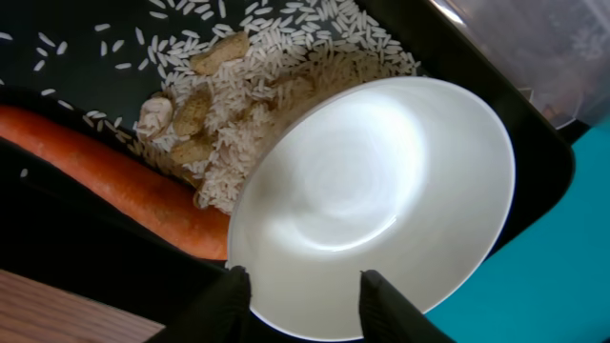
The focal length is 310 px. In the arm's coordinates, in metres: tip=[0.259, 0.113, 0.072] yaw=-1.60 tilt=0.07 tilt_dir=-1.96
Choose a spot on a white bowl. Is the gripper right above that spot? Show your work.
White bowl: pixel (382, 191)
Spot straight below the gripper: (295, 178)
Error right in the picture ~ 0.046 m
Error up in the picture ~ -0.011 m
Picture right, in the arm's axes = (cos(yaw), sin(yaw)) = (cos(-1.60), sin(-1.60)) = (-0.029, -1.000)
Picture up, in the arm's axes = (-sin(yaw), cos(yaw)) = (1.000, -0.029)
Move = error right * picture right + error up * picture up = 0.046 * (-0.029, -1.000) + (-0.011) * (1.000, -0.029) = (-0.012, -0.046) m
New position = tip + move = (0.259, 0.113) + (-0.012, -0.046) = (0.247, 0.067) m
Length of the move = sqrt((-0.012)**2 + (-0.046)**2) = 0.048 m
Lined up (within 0.02 m)? 0.048 >= 0.02, so no
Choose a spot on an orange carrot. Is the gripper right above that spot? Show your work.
Orange carrot: pixel (113, 181)
Spot straight below the gripper: (295, 178)
Error right in the picture ~ -0.084 m
Error up in the picture ~ 0.005 m
Picture right, in the arm's axes = (cos(yaw), sin(yaw)) = (cos(-1.60), sin(-1.60)) = (-0.029, -1.000)
Picture up, in the arm's axes = (-sin(yaw), cos(yaw)) = (1.000, -0.029)
Move = error right * picture right + error up * picture up = -0.084 * (-0.029, -1.000) + 0.005 * (1.000, -0.029) = (0.007, 0.084) m
New position = tip + move = (0.259, 0.113) + (0.007, 0.084) = (0.266, 0.197) m
Length of the move = sqrt(0.007**2 + 0.084**2) = 0.084 m
Lined up (within 0.02 m)? 0.084 >= 0.02, so no
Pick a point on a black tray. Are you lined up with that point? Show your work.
Black tray: pixel (57, 77)
Spot straight below the gripper: (295, 178)
Error right in the picture ~ -0.106 m
Error up in the picture ~ 0.047 m
Picture right, in the arm's axes = (cos(yaw), sin(yaw)) = (cos(-1.60), sin(-1.60)) = (-0.029, -1.000)
Picture up, in the arm's axes = (-sin(yaw), cos(yaw)) = (1.000, -0.029)
Move = error right * picture right + error up * picture up = -0.106 * (-0.029, -1.000) + 0.047 * (1.000, -0.029) = (0.050, 0.105) m
New position = tip + move = (0.259, 0.113) + (0.050, 0.105) = (0.309, 0.218) m
Length of the move = sqrt(0.050**2 + 0.105**2) = 0.116 m
Lined up (within 0.02 m)? 0.116 >= 0.02, so no
